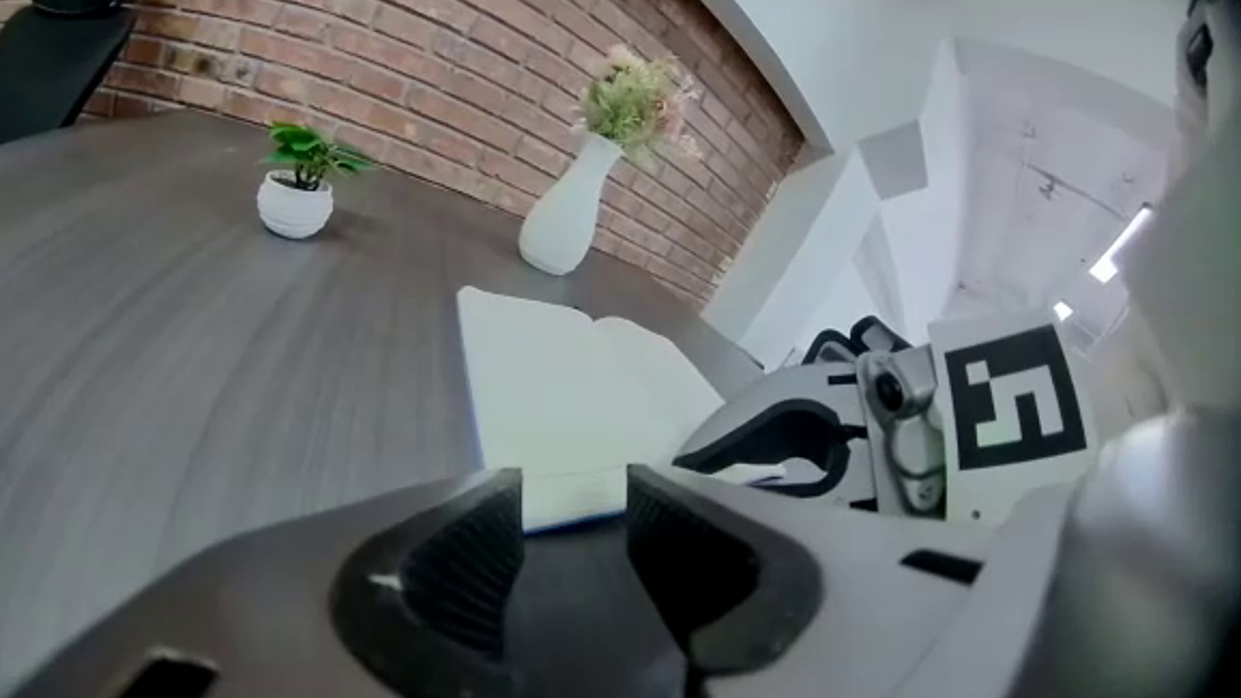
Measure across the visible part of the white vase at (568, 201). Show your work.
Actual size ≈ 8.0 cm
Endpoints: (548, 191), (598, 216)
Size in pixels = √((598 − 548)² + (216 − 191)²) = 56 px
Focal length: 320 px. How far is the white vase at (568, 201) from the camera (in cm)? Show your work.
Depth = focal length × actual size / size in pixels = 320 × 8.0 / 56 = 45.7 cm
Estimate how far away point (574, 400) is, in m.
0.22
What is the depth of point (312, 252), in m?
0.21
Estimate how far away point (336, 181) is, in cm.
37.0
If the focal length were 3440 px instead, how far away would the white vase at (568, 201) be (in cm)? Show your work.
Depth = focal length × actual size / size in pixels = 3440 × 8.0 / 56 = 491.4 cm
